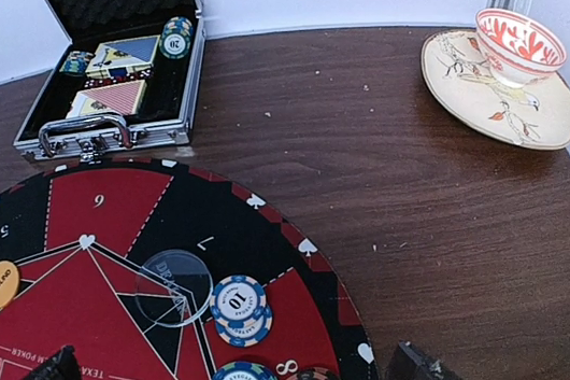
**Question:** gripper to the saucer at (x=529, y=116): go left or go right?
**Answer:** Right, no doubt.

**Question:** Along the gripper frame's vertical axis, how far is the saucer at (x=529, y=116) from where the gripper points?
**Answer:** Move 1.2 inches up.

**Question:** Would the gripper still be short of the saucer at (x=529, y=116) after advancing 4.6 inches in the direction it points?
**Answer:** Yes.

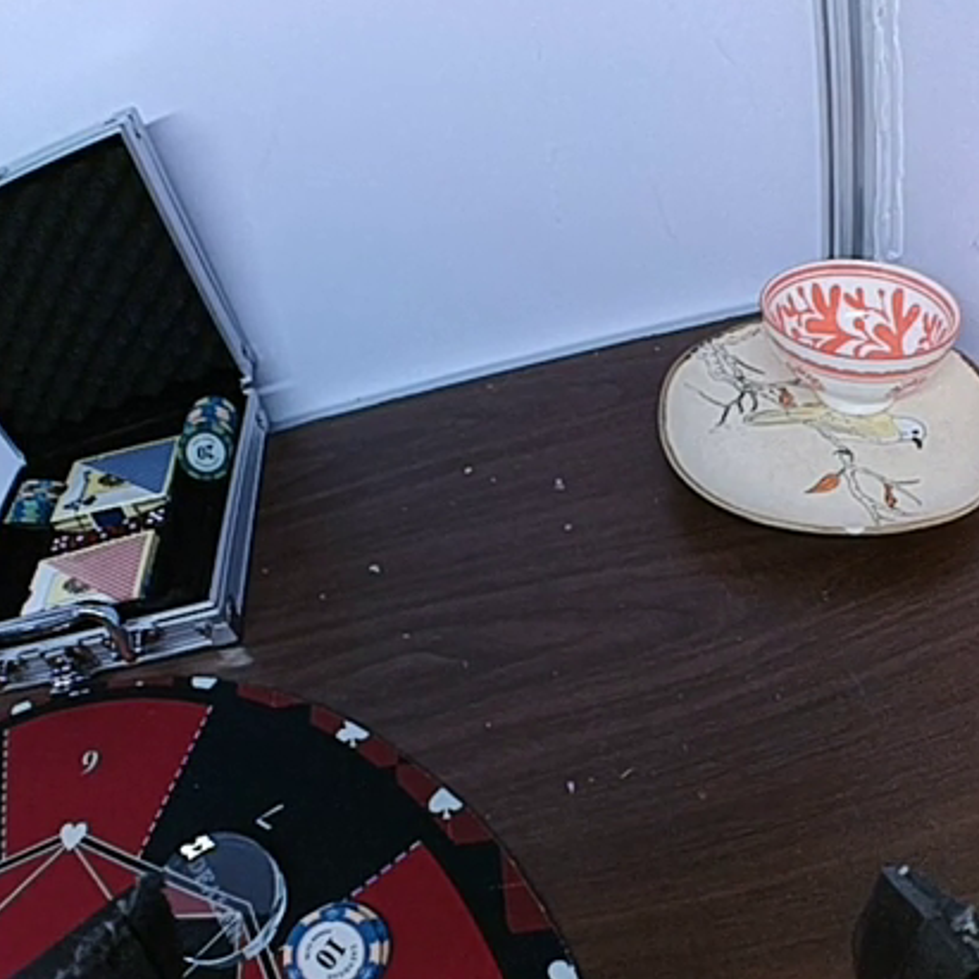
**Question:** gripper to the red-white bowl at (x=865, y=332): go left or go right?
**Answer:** Right, no doubt.

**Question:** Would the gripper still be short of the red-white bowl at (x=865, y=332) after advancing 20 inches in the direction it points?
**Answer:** No.

